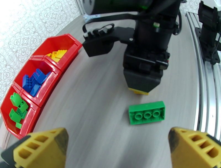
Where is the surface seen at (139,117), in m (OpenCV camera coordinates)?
(0.043, 0.065, 0.198)

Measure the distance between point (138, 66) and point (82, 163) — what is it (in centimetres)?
21.0

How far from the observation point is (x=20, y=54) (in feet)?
1.384

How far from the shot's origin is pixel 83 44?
0.185 meters

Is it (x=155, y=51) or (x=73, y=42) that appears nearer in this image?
(x=155, y=51)

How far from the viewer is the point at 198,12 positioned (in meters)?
0.215

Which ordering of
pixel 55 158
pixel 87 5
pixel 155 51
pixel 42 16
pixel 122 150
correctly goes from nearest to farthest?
pixel 55 158 → pixel 87 5 → pixel 155 51 → pixel 122 150 → pixel 42 16

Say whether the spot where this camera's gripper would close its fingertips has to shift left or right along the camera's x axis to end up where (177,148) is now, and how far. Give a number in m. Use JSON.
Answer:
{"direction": "right", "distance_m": 0.049}

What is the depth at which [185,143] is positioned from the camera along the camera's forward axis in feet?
0.205

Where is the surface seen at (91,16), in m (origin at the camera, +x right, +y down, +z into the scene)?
(-0.122, -0.328, 0.510)

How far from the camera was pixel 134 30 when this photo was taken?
0.157m

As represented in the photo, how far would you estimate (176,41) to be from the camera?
32.1cm

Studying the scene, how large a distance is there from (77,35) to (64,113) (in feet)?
1.238

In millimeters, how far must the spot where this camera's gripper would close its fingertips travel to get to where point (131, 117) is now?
113

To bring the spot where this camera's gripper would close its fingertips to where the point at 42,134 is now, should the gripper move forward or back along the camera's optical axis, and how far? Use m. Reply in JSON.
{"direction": "back", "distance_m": 0.020}

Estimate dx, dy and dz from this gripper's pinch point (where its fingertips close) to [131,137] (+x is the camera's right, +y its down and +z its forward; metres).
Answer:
(0.028, 0.056, 0.104)

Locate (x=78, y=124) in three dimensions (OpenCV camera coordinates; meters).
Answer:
(-0.081, 0.097, 0.231)

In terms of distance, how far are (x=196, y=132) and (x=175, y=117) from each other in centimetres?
13.9

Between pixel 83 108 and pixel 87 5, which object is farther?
pixel 83 108

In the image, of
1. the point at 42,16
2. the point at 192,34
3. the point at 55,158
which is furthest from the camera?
the point at 42,16

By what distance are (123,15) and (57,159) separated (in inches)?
6.61

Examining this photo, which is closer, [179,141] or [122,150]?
[179,141]

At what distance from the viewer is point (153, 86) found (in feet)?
0.595

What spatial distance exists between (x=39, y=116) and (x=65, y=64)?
7.00 inches

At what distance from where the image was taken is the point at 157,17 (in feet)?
0.384

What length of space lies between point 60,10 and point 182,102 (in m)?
0.813

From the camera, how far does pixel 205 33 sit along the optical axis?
0.820ft
